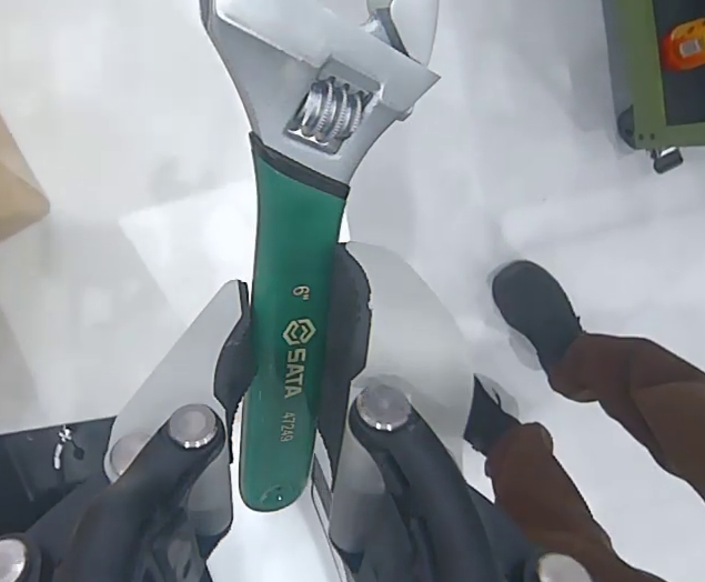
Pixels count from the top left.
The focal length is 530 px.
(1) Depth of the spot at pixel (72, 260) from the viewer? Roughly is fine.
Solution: I'd say 325 mm.
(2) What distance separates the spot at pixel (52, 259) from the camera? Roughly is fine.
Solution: It's roughly 323 mm from the lens.
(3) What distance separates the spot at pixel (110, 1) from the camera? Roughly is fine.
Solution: About 290 mm from the camera.
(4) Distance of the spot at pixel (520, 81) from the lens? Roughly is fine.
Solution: It's 908 mm away.
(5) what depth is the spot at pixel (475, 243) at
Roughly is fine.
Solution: The camera is 963 mm from the spot at pixel (475, 243).
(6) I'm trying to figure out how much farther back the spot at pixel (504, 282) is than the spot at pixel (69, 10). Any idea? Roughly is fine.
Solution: 669 mm behind.
